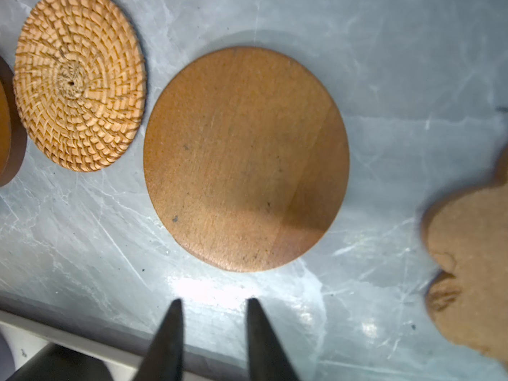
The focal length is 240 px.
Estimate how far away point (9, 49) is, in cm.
17.8
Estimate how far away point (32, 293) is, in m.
0.210
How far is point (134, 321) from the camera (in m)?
0.179
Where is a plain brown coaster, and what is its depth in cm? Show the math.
Position in the image: (247, 157)
Opposite edges: (219, 51), (273, 267)
Span in the image = sqrt((273 - 219)^2 + (267 - 51)^2) = 223 px
Actual span: about 10.8 cm
Distance from the camera = focal length * actual span / span in the image = 240 * 10.8 / 223 = 11.6 cm
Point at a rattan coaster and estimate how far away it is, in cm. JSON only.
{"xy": [80, 73], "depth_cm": 15.6}
